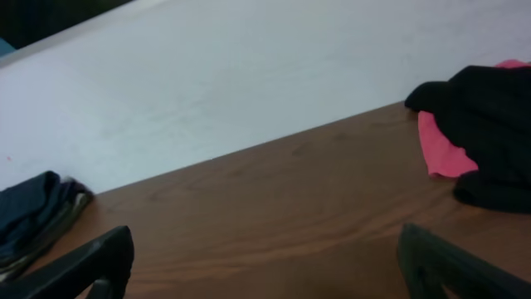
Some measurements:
Prompt: how far do the fingers have to go forward to get to the coral-red garment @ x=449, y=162
A. 46.7 centimetres
B. 25.4 centimetres
Response: B.

Prompt: how much do we shift the wrist sideways to center the fingers on the coral-red garment
A. left by 25.2 centimetres
B. right by 25.2 centimetres
Response: B.

